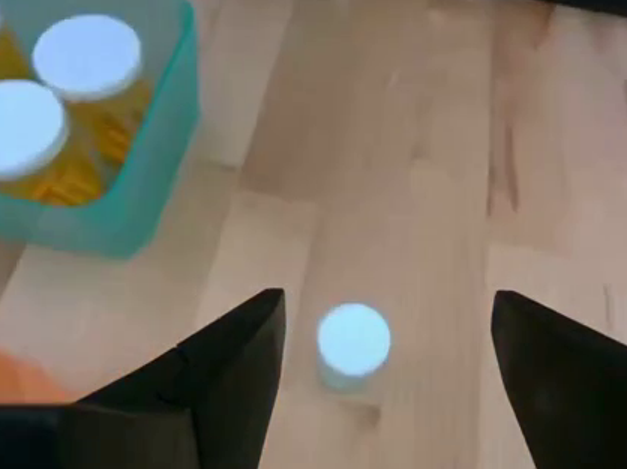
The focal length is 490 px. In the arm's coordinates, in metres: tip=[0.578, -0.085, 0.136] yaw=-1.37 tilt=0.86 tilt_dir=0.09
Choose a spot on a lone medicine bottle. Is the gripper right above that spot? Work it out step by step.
Lone medicine bottle: at (350, 340)
Spot straight below the gripper: (334, 412)
Offset right in the picture ≈ 0.000 m
Offset up in the picture ≈ 0.015 m
Picture right, in the arm's axes = (cos(yaw), sin(yaw)) = (cos(-1.37), sin(-1.37)) = (0.199, -0.980)
Picture up, in the arm's axes = (-sin(yaw), cos(yaw)) = (0.980, 0.199)
Move = offset right * picture right + offset up * picture up = 0.000 * (0.199, -0.980) + 0.015 * (0.980, 0.199) = (0.015, 0.003) m
Target = tip + move = (0.578, -0.085) + (0.015, 0.003) = (0.593, -0.082) m
Length of the move = sqrt(0.015^2 + 0.003^2) = 0.015 m
Lined up (within 0.02 m)? 0.015 < 0.02, so yes
